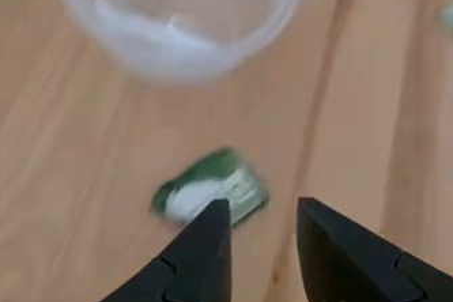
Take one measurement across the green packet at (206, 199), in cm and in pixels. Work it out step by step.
Actual size ≈ 4.6 cm
Edge pixels: (175, 221), (252, 168)
Size in the image = √((252 − 175)² + (221 − 168)²) = 93 px
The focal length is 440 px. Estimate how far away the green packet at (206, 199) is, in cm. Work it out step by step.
Distance = focal length × actual size ÷ size in the image = 440 × 4.6 ÷ 93 = 21.8 cm
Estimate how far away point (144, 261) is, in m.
0.195
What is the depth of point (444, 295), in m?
0.060
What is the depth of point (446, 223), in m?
0.225
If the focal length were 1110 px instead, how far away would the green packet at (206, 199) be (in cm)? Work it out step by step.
Distance = focal length × actual size ÷ size in the image = 1110 × 4.6 ÷ 93 = 54.9 cm
